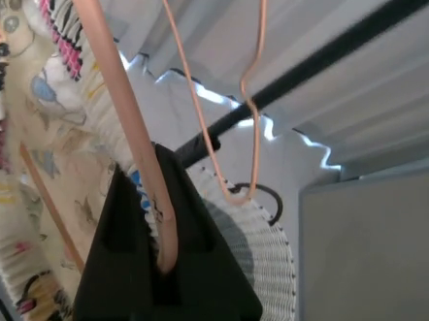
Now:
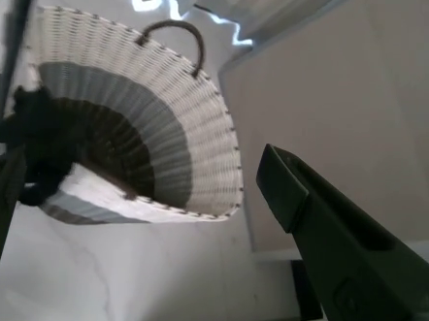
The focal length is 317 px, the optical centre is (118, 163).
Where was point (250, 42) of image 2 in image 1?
[340, 167]
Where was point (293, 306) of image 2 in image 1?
out of view
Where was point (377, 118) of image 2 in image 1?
out of view
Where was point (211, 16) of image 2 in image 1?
[303, 137]
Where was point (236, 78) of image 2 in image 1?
[316, 203]
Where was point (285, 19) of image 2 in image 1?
[378, 159]
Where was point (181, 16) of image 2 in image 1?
[273, 137]
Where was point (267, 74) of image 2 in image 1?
[347, 210]
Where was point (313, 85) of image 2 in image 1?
[391, 237]
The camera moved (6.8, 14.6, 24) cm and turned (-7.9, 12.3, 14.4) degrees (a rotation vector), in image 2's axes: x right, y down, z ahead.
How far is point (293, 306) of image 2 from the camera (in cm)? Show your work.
In image 1: out of view, so can't triangulate
Estimated depth ≈ 123.2 cm
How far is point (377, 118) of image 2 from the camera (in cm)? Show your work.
In image 1: out of view, so can't triangulate
Estimated depth ≈ 91.4 cm
